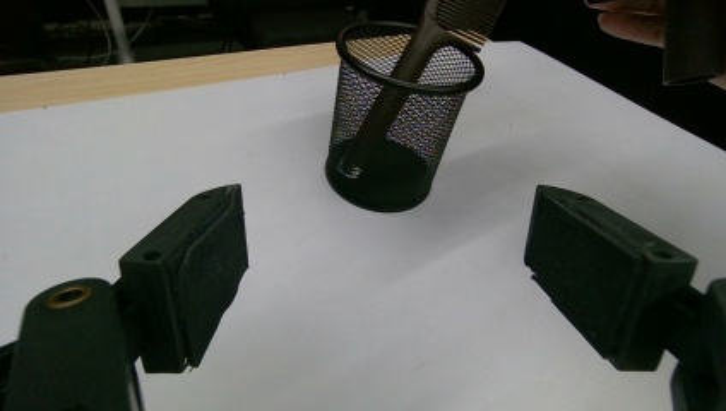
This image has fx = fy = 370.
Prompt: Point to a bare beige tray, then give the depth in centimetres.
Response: This image doesn't seem to have a bare beige tray in it.

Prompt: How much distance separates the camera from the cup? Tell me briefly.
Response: Close to 21.2 centimeters.

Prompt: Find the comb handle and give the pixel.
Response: 389,95

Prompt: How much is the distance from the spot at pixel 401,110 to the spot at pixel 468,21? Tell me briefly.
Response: roughly 8.5 centimeters

